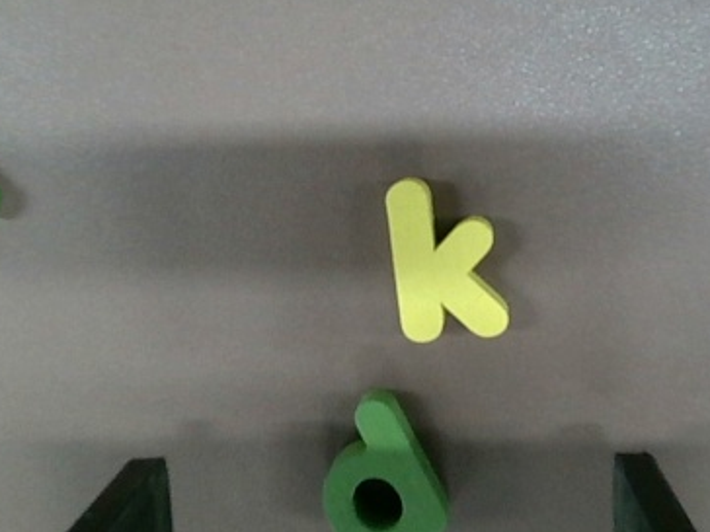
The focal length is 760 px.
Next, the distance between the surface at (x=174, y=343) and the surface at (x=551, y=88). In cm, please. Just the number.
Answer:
9.8
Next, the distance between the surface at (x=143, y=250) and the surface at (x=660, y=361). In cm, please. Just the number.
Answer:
11.3
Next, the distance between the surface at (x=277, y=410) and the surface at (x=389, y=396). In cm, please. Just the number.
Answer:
2.5
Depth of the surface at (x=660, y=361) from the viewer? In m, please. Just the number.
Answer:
0.154
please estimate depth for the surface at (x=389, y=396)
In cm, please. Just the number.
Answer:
16.4
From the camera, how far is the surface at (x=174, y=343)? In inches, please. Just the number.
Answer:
6.8
